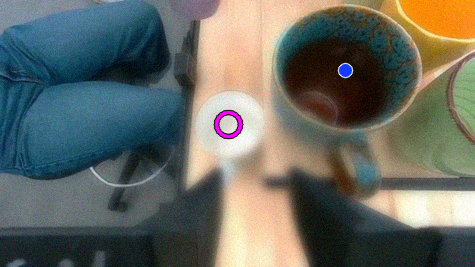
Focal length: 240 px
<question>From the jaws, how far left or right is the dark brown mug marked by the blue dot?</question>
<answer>right 91 millimeters</answer>
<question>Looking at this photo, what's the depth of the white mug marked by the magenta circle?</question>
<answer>316 millimeters</answer>
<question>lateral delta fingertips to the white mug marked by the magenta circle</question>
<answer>left 21 millimeters</answer>
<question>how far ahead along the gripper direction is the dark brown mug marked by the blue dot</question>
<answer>133 millimeters</answer>
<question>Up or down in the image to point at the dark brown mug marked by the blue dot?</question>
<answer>up</answer>
